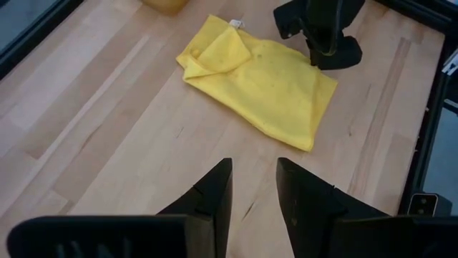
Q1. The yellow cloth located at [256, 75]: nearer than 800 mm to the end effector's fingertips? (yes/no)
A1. yes

